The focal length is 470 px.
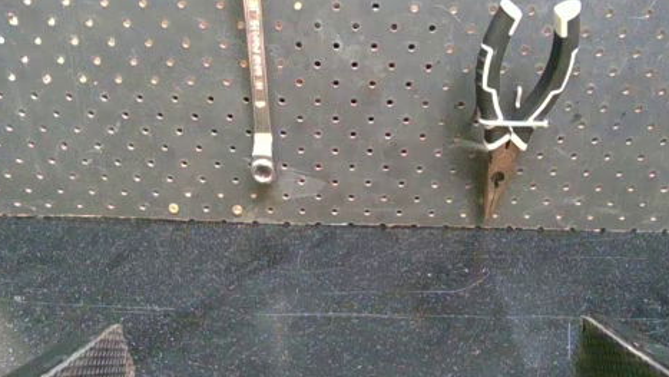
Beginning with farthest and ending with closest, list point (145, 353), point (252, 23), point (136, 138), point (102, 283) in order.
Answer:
point (136, 138) → point (102, 283) → point (252, 23) → point (145, 353)

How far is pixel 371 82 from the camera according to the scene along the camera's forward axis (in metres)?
0.33

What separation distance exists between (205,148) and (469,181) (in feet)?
0.67

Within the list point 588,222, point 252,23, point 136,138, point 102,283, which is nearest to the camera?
point 252,23

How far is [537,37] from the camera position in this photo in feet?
1.01

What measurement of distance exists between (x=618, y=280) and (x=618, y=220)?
6.7 centimetres

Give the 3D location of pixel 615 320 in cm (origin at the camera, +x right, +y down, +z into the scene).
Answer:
(18.1, 8.5, 29.6)

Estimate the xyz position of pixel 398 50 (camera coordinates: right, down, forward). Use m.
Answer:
(0.044, -0.094, 0.316)

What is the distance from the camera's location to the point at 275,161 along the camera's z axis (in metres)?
0.36

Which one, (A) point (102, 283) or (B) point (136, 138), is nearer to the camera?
(A) point (102, 283)

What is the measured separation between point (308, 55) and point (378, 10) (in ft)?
0.18

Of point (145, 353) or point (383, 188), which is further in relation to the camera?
point (383, 188)

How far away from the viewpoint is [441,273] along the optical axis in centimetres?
33.4

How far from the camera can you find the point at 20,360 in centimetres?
26.9

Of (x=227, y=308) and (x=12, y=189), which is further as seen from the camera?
(x=12, y=189)

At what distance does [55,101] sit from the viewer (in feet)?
1.12

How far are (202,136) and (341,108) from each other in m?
0.11

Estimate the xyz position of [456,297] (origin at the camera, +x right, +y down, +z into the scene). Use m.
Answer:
(0.082, 0.073, 0.313)

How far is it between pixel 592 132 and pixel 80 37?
374 mm

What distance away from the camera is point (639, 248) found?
0.36 m

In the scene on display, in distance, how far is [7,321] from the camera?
0.29 m

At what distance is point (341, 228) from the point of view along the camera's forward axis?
14.86 inches

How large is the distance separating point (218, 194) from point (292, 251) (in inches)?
3.05
